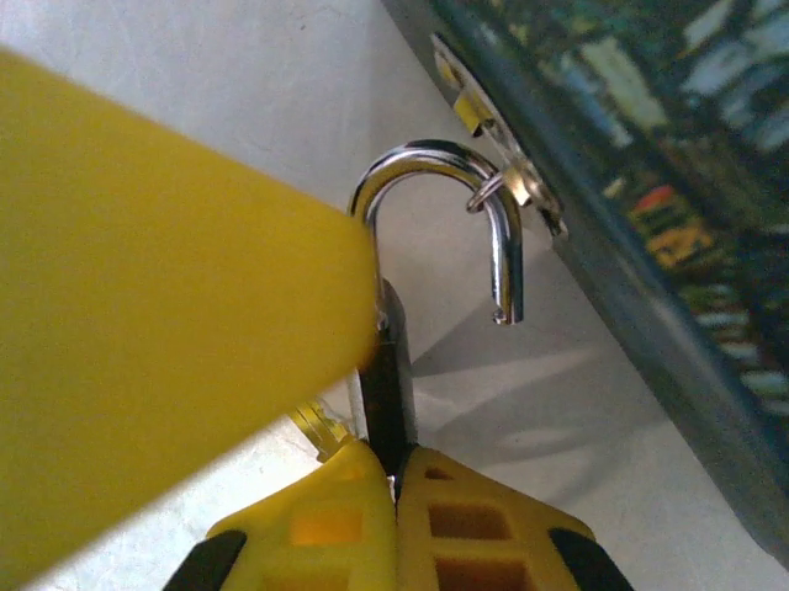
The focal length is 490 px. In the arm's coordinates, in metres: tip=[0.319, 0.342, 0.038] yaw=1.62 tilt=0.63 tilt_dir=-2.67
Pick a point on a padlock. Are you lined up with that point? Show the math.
Padlock: at (387, 369)
Where the gripper would land if lowered straight down: (423, 454)
Error right in the picture: about 0.001 m
Error up in the picture: about 0.022 m
Picture right, in the arm's axes = (cos(yaw), sin(yaw)) = (cos(1.62), sin(1.62)) = (-0.049, 0.999)
Picture up, in the arm's axes = (-sin(yaw), cos(yaw)) = (-0.999, -0.049)
Move = error right * picture right + error up * picture up = 0.001 * (-0.049, 0.999) + 0.022 * (-0.999, -0.049) = (-0.022, 0.000) m
Goal = tip + move = (0.319, 0.342) + (-0.022, 0.000) = (0.297, 0.342) m
Distance to move = sqrt((-0.022)^2 + 0.000^2) = 0.022 m
Lined up (within 0.02 m)? 0.022 >= 0.02, so no
